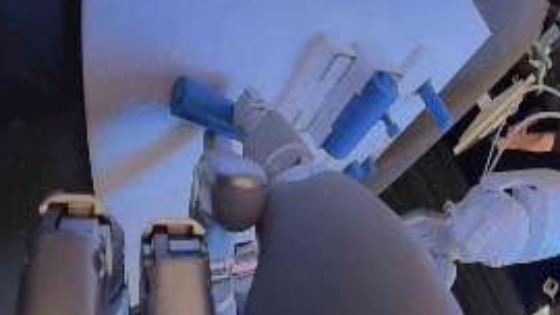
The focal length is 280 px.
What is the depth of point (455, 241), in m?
0.363
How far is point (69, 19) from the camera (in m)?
0.066
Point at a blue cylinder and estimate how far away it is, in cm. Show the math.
Location: (378, 96)
Edges: (328, 150), (392, 80)
Apparent size = √((392 - 328)² + (150 - 80)²) = 95 px
Actual size ≈ 6.1 cm
Depth = focal length × actual size / apparent size = 280 × 6.1 / 95 = 18.0 cm
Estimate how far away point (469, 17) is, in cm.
21.0
